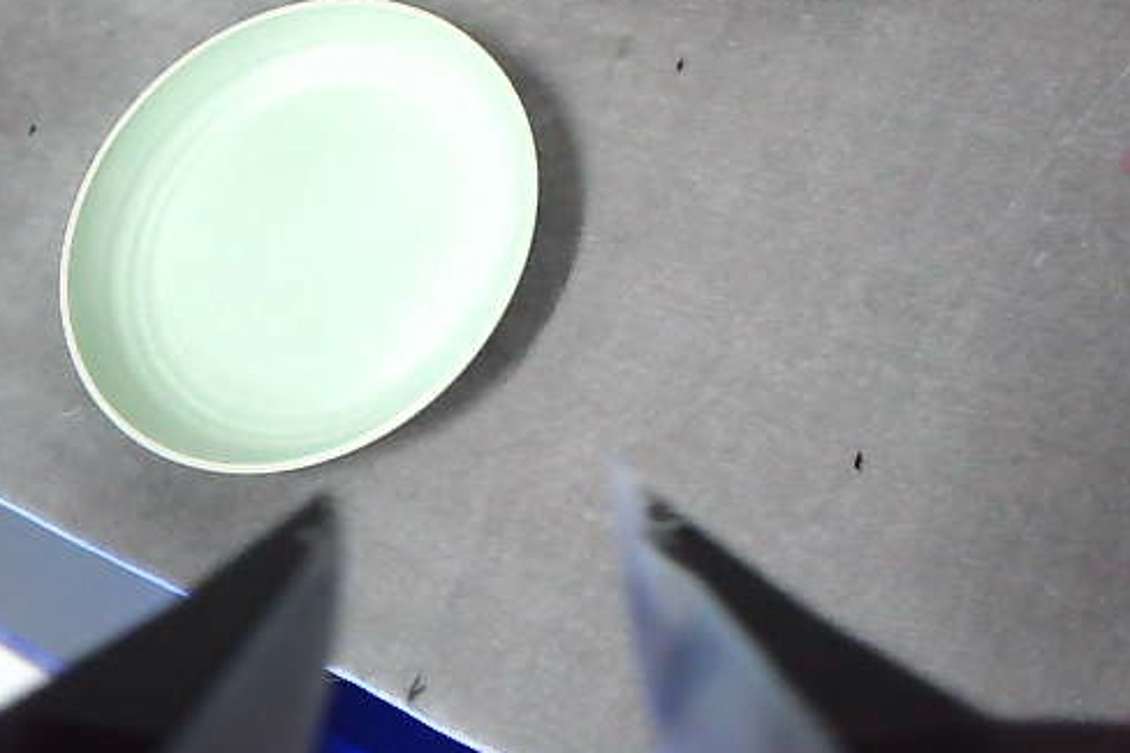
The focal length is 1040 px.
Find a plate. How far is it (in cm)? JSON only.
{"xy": [297, 242], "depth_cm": 41.2}
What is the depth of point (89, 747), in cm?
6.4
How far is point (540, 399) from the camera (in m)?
0.367
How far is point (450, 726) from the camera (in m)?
0.339
